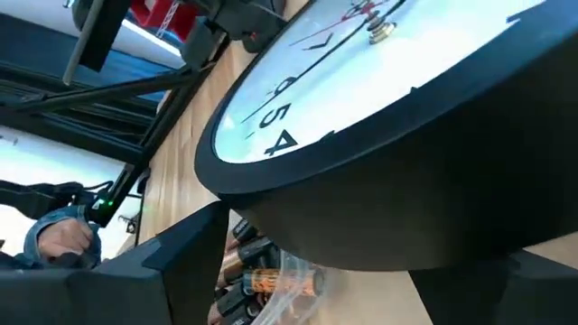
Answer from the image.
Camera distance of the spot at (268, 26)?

32.7 centimeters

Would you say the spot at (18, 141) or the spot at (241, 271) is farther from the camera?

the spot at (18, 141)

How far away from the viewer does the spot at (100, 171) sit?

238.5 centimeters

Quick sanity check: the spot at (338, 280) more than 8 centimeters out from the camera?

yes

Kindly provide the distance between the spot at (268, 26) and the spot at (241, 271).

25.7 centimeters

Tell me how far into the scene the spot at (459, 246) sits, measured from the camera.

6.4 centimeters

